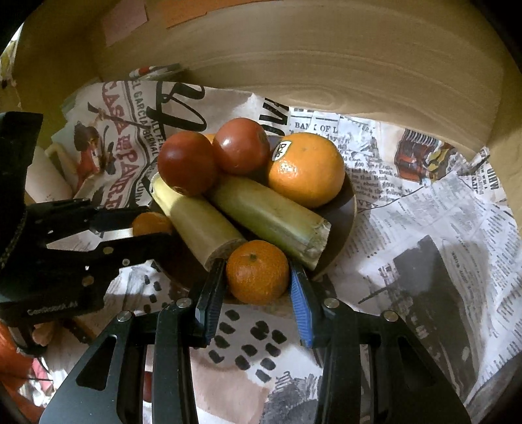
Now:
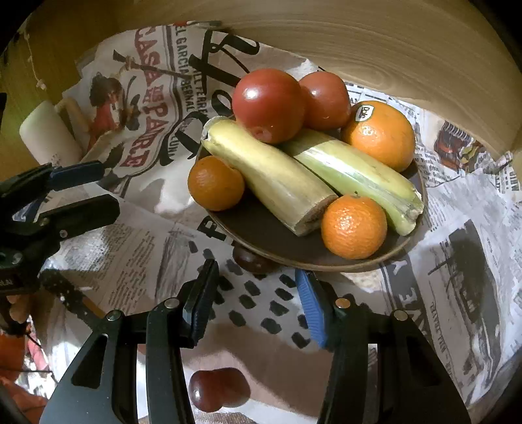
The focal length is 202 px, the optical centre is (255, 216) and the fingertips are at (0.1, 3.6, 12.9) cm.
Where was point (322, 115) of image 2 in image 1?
[233, 165]
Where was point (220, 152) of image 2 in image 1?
[160, 204]
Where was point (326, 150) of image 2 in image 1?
[237, 196]
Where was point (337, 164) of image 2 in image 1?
[245, 208]
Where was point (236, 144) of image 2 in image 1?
[167, 199]
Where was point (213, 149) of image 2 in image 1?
[157, 201]
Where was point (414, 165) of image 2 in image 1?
[351, 191]
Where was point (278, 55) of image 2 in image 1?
[224, 94]
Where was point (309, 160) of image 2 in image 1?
[225, 206]
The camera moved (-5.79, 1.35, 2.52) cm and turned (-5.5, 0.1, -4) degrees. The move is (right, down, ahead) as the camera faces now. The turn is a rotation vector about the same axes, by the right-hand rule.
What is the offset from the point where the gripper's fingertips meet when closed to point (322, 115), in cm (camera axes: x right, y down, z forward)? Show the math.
Same point in image 1: (233, 165)
Lens distortion: too large to triangulate
Estimated depth: about 11.6 cm
Right of the camera: about 4.4 cm
Down from the camera: about -6.6 cm
Offset = (right, down, depth) - fingertips = (4.4, -6.6, 11.6) - (0.1, 3.6, 12.9) = (4.3, -10.2, -1.3) cm
Is that point where the fingertips would close? no
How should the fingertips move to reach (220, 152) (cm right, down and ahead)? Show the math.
Same point in image 1: (160, 204)
Lens distortion: too large to triangulate
Estimated depth: about 13.8 cm
Right of the camera: about -2.5 cm
Down from the camera: about -4.5 cm
Offset = (right, down, depth) - fingertips = (-2.5, -4.5, 13.8) - (0.1, 3.6, 12.9) = (-2.6, -8.1, 0.9) cm
Is that point where the fingertips would close? no
